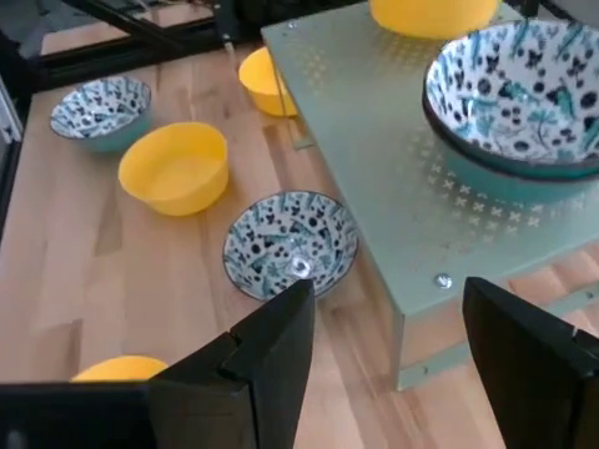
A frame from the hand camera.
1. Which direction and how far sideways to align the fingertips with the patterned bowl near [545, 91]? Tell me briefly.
About 111 mm to the right, I think.
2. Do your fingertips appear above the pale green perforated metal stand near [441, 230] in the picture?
No.
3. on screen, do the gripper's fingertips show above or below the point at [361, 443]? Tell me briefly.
In the frame, the gripper's fingertips are above the point at [361, 443].
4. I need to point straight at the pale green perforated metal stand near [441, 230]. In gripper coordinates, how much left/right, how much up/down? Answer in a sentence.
The gripper should go 41 mm to the right and 33 mm down.
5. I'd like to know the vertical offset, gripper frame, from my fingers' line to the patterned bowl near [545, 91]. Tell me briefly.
Shift 46 mm up to line up.
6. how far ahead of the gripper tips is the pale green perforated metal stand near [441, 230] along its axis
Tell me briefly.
Something like 132 mm.
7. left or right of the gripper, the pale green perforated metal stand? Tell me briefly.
My answer: right.
